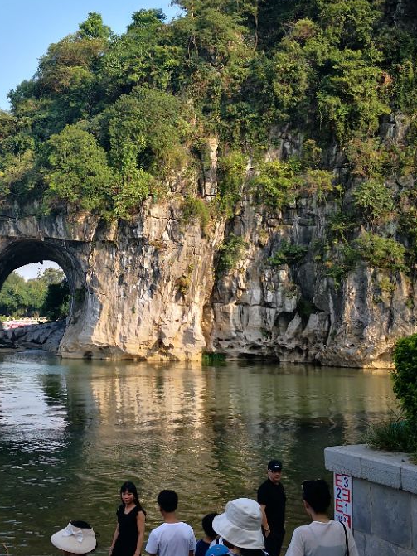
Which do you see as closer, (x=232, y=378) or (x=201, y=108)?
(x=232, y=378)

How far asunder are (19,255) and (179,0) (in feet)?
70.4

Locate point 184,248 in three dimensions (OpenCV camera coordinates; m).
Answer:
(-1.46, -1.73, 44.80)

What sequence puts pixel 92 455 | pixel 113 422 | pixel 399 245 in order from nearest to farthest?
pixel 92 455, pixel 113 422, pixel 399 245

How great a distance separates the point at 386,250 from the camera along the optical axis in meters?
39.0

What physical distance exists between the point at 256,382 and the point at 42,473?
61.8 ft

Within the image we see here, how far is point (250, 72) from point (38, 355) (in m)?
23.1

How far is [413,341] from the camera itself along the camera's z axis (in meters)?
7.07

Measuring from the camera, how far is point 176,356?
45.8 metres

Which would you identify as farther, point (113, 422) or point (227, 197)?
point (227, 197)

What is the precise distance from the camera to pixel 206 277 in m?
46.0

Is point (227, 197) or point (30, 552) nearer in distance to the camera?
point (30, 552)

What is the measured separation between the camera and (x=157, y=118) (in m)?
43.3

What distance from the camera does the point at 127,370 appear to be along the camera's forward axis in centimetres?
3906

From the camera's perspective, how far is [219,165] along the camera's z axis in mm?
45571

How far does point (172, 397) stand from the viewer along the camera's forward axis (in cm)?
2800

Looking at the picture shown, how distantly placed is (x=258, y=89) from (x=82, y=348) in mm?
19178

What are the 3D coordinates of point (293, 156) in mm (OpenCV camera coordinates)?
(4919, -7182, 44890)

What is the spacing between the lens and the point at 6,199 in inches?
1865

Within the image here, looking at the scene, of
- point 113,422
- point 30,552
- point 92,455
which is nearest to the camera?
point 30,552

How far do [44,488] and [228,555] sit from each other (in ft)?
33.4

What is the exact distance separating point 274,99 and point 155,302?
13.8 metres

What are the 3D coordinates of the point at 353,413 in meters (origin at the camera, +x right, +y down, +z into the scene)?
(4.34, 4.08, 23.33)
